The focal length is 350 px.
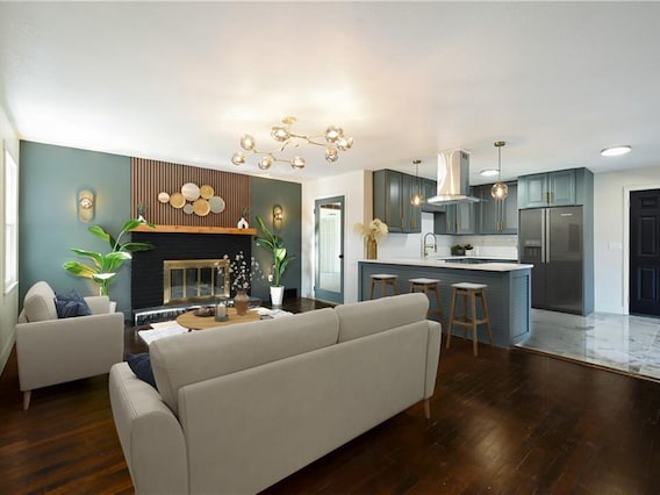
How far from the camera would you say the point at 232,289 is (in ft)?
20.2

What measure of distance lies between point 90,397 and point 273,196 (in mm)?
4767

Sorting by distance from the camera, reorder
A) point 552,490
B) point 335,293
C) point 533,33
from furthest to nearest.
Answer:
point 335,293 > point 533,33 > point 552,490

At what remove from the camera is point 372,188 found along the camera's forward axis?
613cm

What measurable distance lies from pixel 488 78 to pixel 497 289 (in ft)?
8.01

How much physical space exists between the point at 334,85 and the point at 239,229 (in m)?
3.82

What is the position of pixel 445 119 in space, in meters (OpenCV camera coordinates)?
(1.15, -1.28, 3.43)

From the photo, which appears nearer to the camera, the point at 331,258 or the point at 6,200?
the point at 6,200

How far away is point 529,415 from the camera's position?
241 centimetres

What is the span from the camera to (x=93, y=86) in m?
2.82

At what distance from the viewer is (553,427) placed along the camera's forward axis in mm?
2255

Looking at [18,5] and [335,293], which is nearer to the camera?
[18,5]

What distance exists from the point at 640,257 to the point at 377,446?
19.7 ft

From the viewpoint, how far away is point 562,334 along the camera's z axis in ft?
14.7

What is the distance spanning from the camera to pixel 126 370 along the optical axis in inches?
68.1

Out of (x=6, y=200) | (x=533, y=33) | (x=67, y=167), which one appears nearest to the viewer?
(x=533, y=33)

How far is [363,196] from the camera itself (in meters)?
5.99

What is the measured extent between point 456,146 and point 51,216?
536 centimetres

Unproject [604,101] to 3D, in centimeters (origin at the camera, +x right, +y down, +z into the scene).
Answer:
(236, -125, 295)

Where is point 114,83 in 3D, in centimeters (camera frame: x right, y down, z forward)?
(-168, -129, 274)

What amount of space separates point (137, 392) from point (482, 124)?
3686 millimetres

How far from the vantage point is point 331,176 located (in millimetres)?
6570

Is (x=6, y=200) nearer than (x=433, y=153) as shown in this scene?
Yes
